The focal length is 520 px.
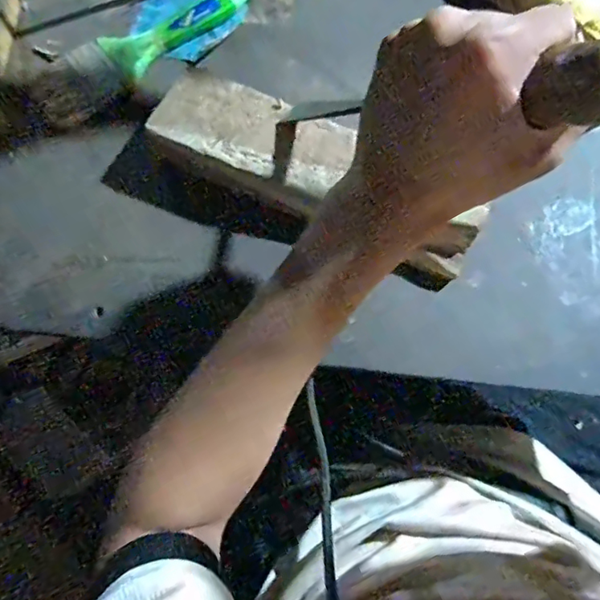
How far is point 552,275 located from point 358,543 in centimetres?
24.2

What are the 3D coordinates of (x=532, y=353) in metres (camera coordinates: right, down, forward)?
(0.159, 0.036, 0.356)

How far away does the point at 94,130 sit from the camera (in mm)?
418

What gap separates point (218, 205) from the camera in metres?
0.38

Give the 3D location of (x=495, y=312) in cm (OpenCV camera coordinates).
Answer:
(13.8, 0.9, 36.5)

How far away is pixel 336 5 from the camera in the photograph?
0.46m

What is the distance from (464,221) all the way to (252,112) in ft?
0.56

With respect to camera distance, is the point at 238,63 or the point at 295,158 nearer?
the point at 295,158

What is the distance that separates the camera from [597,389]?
34.3cm

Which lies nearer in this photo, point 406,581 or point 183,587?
point 183,587

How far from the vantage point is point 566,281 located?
373mm

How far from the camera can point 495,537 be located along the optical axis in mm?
374

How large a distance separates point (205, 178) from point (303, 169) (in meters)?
0.07

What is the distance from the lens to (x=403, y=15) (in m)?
0.45

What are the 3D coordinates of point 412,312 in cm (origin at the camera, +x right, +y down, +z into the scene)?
(8.0, 0.9, 36.8)

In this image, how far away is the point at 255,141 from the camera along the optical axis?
367mm

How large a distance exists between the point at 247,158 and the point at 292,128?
41mm

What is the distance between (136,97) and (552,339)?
1.214ft

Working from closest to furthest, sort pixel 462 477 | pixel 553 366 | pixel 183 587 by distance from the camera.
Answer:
pixel 183 587
pixel 553 366
pixel 462 477

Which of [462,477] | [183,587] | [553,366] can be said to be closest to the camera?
[183,587]

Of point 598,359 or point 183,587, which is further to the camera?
point 598,359

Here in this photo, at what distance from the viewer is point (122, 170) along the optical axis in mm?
392

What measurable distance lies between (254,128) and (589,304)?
0.27 meters
